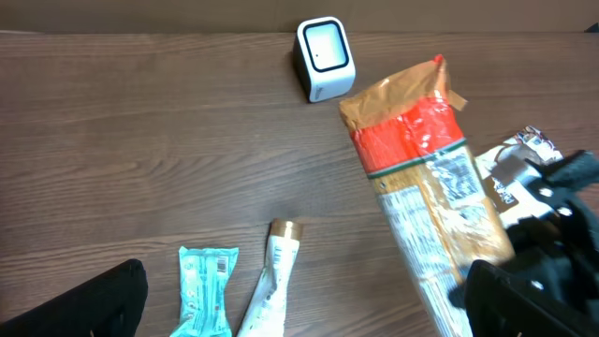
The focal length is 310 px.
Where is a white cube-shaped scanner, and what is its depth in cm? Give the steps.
Position in the image: (323, 61)
Opposite edges: (311, 20), (333, 96)
Size in the image = √((333 − 311)² + (96 − 20)²) = 79 px
Actual size ≈ 13.7 cm
Depth = focal length × actual size ÷ size in the image = 310 × 13.7 ÷ 79 = 53.8 cm
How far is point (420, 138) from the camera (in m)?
0.244
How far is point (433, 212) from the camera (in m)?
0.245
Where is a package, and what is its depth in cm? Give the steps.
Position in the image: (406, 135)
Opposite edges: (389, 223), (481, 183)
Size in the image = √((481 − 389)² + (223 − 183)²) = 100 px
Actual size ≈ 8.0 cm
Depth = focal length × actual size ÷ size in the image = 310 × 8.0 ÷ 100 = 24.8 cm
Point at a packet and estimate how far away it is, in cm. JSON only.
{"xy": [260, 322], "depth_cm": 42.7}
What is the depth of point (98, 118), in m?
0.502
